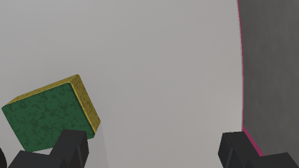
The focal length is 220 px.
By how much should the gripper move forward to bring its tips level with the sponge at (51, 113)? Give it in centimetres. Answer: 7.4 cm
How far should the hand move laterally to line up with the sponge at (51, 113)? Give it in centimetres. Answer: 9.2 cm left
